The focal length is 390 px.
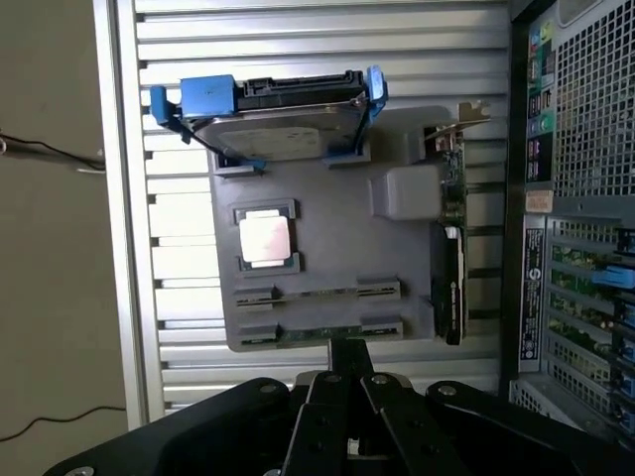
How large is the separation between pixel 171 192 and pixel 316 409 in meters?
0.313

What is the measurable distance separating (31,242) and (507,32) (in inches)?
56.33

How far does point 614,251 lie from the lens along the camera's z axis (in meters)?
0.230

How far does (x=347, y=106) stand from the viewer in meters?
0.202

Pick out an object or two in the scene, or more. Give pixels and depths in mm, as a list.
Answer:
- CPU (266, 239): 337 mm
- case wall (575, 199): 267 mm
- taller green expansion card (451, 247): 278 mm
- grey parts holder (337, 232): 351 mm

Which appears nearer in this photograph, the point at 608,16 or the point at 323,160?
the point at 608,16

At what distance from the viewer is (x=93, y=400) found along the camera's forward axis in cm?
129.1

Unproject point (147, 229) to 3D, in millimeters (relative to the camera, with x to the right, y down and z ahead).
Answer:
(-157, -12, 361)

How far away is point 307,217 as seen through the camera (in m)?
0.350

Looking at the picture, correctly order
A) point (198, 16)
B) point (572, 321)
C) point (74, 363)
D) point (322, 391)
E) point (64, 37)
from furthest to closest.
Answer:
point (74, 363) → point (64, 37) → point (198, 16) → point (572, 321) → point (322, 391)

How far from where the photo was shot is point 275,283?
35.4 centimetres

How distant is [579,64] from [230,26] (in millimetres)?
280

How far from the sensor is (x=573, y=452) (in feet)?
0.249

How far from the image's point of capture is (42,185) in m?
1.229

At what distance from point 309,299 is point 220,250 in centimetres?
9.2

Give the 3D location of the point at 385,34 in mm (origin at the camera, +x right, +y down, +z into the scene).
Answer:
(62, -187, 347)

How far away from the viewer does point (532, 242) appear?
34.0 centimetres

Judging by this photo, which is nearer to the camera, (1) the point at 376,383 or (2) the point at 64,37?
(1) the point at 376,383
